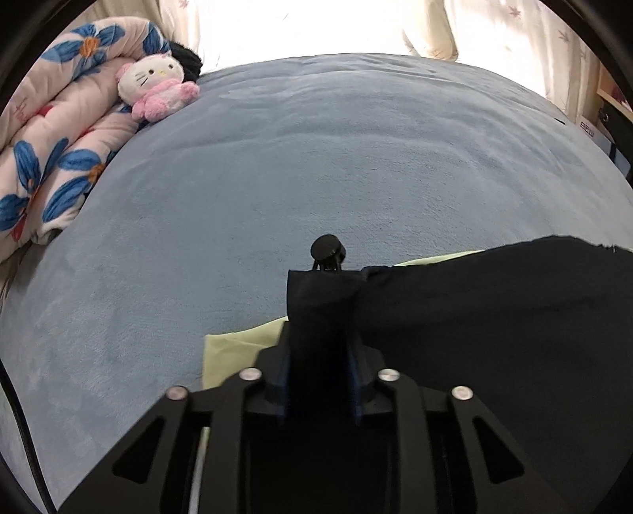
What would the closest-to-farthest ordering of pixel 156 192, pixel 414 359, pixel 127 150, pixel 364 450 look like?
pixel 364 450
pixel 414 359
pixel 156 192
pixel 127 150

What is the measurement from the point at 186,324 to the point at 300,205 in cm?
11.0

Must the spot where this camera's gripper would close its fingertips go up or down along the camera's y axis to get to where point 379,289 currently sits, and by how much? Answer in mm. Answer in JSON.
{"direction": "up", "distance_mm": 24}

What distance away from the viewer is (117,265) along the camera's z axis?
162 millimetres

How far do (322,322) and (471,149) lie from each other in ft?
0.794

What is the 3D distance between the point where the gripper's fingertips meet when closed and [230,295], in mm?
53

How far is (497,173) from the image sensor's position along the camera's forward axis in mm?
174

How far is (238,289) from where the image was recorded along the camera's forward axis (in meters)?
0.137

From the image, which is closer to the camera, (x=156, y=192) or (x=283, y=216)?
(x=283, y=216)

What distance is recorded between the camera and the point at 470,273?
0.391ft

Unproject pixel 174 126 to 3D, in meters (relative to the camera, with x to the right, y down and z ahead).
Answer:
(-0.239, -0.242, 0.313)

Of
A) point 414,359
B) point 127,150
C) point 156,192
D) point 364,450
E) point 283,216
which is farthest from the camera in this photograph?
point 127,150

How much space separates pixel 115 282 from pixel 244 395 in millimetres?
169

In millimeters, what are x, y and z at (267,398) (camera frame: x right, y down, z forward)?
(-16, 43, 71)

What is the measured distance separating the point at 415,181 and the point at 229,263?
151 mm

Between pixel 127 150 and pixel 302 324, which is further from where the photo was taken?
pixel 127 150

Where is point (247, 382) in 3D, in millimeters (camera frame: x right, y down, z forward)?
(-22, 38, 73)

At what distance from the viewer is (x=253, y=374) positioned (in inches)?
3.01

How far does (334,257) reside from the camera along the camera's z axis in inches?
4.42

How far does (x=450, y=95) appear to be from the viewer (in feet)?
0.922

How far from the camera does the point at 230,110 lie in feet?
0.991

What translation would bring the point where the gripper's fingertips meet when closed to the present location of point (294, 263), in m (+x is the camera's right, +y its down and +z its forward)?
(-0.012, -0.038, 0.012)

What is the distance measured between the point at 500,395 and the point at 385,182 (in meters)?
0.164

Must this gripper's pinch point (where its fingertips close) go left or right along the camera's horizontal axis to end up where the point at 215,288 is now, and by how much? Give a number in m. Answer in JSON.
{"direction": "left", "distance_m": 0.061}

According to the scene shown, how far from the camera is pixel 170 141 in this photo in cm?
27.9

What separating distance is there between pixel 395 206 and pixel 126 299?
8.23 inches

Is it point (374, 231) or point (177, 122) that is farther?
point (177, 122)
